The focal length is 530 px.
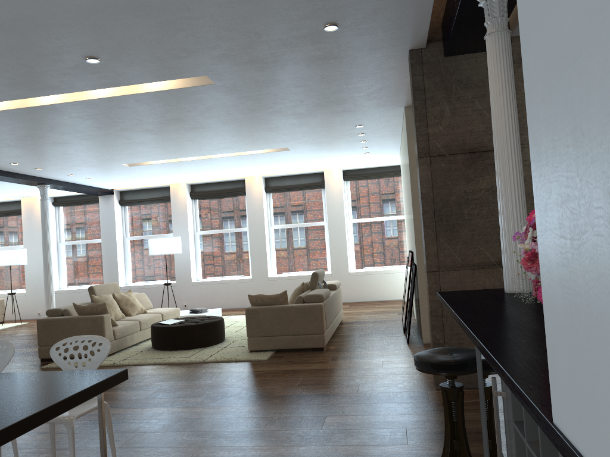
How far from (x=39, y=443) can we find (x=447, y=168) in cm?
392

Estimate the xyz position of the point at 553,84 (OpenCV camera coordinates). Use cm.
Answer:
(42, -24, 90)

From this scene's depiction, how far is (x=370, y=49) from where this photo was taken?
4.60 metres

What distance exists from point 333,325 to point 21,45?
17.0 feet

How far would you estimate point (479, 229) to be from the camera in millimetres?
4552

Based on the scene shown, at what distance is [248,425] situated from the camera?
4003 millimetres

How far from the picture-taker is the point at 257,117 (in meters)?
6.70

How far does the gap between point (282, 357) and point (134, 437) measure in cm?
268

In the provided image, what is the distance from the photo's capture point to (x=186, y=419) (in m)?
4.24

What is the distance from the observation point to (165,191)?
12.8 meters

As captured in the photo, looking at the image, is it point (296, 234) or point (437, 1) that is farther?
point (296, 234)

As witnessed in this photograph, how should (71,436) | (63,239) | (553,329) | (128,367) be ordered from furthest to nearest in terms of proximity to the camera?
(63,239) > (128,367) > (71,436) > (553,329)

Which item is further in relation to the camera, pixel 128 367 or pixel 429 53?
pixel 128 367

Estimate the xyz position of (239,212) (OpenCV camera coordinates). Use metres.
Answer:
(-1.55, -0.38, 12.59)

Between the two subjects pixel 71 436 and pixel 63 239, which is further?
pixel 63 239

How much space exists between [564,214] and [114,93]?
530 cm

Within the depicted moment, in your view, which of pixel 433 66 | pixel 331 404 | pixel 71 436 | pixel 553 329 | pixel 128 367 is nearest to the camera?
pixel 553 329

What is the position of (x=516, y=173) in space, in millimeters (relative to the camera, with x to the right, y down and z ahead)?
(1334, -347, 3328)

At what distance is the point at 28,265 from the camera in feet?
42.8

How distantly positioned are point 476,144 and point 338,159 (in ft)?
19.6

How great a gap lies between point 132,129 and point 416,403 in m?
4.89

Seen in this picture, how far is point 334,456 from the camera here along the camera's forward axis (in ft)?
10.8

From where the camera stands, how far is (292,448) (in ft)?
11.4
